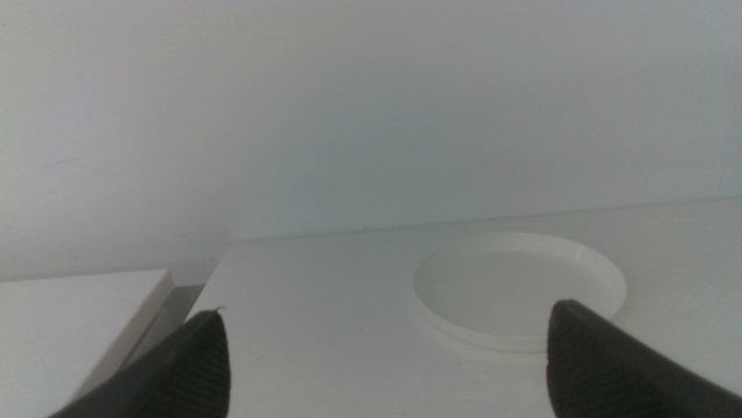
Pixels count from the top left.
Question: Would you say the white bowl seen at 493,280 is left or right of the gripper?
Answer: right

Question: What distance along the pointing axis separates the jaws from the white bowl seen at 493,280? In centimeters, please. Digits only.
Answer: 34.6

